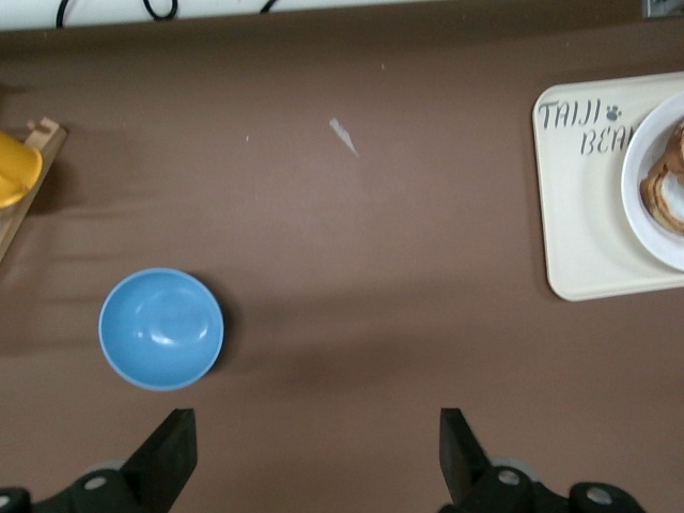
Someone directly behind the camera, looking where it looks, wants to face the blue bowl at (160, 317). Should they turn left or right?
Left
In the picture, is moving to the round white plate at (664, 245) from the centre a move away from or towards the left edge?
Away from
